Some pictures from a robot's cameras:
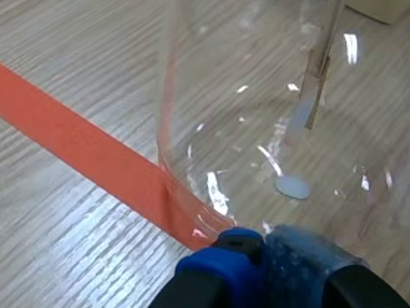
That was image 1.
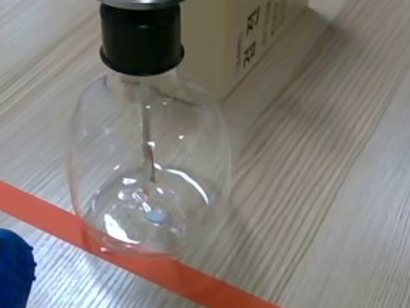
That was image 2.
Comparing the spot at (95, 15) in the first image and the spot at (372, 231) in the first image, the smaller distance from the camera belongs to the spot at (372, 231) in the first image.
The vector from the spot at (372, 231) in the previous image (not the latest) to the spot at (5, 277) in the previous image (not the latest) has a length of 4.8 in.
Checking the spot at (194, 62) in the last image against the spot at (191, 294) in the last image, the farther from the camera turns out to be the spot at (194, 62) in the last image.
